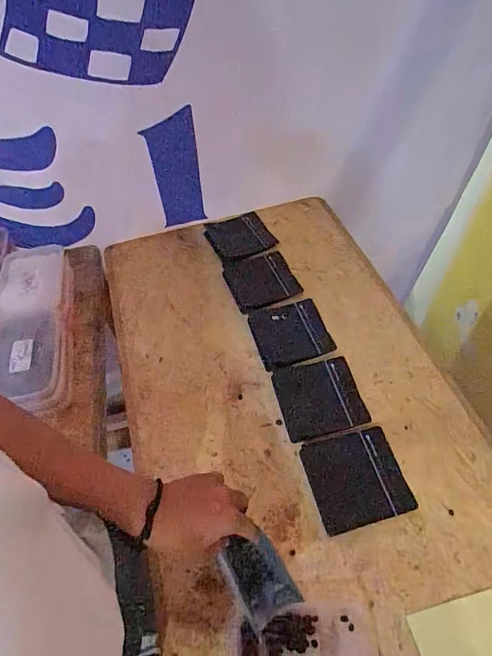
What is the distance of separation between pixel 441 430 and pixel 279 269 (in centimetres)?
45.8

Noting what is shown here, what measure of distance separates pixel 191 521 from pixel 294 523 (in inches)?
10.68

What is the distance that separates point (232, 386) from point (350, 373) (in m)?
0.223

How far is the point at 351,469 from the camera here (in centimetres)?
65.8

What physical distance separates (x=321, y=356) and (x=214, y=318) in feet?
0.772

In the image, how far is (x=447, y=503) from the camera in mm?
631

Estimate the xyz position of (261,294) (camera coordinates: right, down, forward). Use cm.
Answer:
(3.5, -7.3, 87.8)

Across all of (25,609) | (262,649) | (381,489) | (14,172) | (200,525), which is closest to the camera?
(25,609)

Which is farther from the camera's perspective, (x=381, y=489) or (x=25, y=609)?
(x=381, y=489)

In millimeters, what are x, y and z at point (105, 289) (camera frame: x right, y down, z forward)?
(-315, -88, 904)

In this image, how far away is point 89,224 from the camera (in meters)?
0.933

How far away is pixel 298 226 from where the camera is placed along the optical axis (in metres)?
0.990

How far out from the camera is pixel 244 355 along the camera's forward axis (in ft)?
2.593

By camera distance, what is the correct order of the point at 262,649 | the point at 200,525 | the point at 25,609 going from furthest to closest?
the point at 262,649, the point at 200,525, the point at 25,609

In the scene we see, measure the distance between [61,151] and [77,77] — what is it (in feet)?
0.589

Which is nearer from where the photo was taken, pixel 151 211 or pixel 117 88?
pixel 117 88

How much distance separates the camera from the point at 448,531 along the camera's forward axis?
24.01 inches

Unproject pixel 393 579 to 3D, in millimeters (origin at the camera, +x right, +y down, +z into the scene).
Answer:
(207, 352, 577)

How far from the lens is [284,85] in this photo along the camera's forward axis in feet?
2.930

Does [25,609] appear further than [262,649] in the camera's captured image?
No

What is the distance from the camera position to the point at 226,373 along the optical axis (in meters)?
0.771

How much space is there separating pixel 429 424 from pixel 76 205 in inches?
33.13

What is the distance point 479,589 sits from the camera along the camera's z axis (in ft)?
1.859
